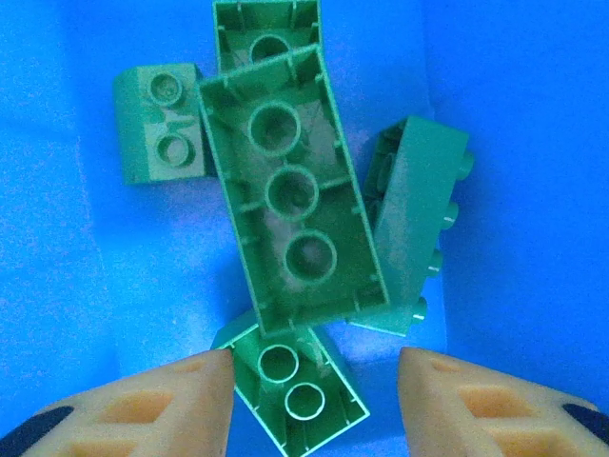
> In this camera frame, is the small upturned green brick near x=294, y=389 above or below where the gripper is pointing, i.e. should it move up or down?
It has to go down to point at the small upturned green brick near x=294, y=389.
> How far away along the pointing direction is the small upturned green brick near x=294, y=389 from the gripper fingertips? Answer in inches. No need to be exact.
1 inch or so.
